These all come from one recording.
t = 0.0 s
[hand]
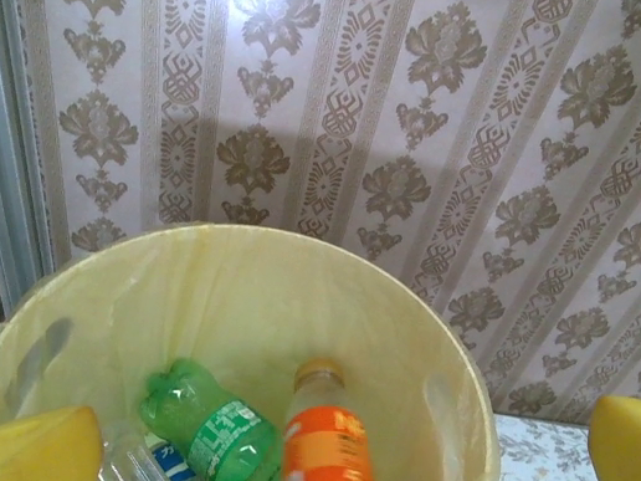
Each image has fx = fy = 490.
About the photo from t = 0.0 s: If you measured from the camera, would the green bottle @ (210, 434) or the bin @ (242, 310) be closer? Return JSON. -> {"result": "green bottle"}
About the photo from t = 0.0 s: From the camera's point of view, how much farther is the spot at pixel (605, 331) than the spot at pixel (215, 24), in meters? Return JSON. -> {"result_m": 0.191}
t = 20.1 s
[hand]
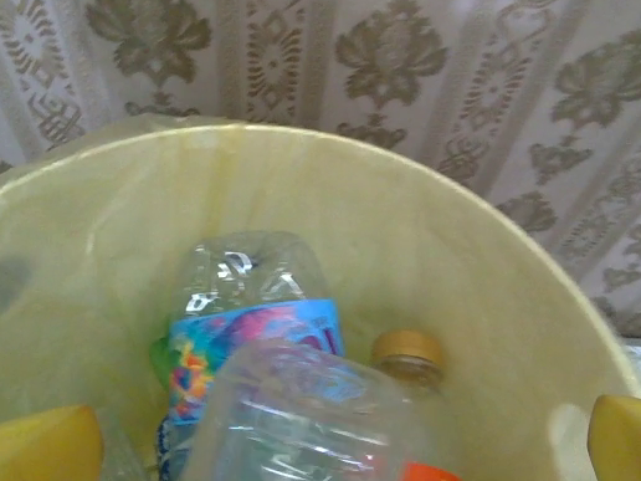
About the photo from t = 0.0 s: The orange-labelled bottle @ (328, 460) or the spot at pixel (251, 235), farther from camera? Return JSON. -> {"result": "spot at pixel (251, 235)"}
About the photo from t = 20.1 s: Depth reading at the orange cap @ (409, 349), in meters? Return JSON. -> {"result_m": 0.256}
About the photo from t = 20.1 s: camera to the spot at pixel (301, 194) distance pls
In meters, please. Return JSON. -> {"result_m": 0.248}
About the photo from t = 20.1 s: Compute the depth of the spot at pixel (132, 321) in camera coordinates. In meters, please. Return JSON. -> {"result_m": 0.267}
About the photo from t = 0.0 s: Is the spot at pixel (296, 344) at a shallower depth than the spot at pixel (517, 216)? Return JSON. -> {"result": true}
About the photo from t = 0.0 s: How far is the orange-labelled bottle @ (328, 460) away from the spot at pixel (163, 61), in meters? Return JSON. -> {"result_m": 0.338}
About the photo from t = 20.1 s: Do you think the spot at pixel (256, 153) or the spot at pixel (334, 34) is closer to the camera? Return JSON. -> {"result": "spot at pixel (256, 153)"}
